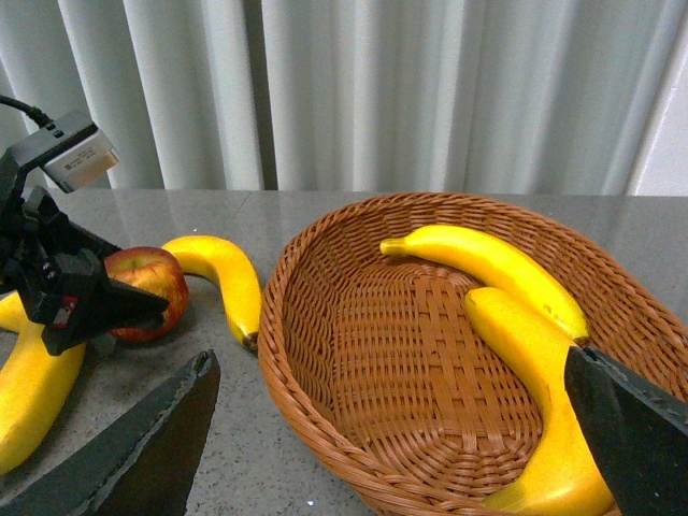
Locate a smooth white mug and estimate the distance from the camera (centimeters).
Not in frame
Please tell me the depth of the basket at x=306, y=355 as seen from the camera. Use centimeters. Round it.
29 cm
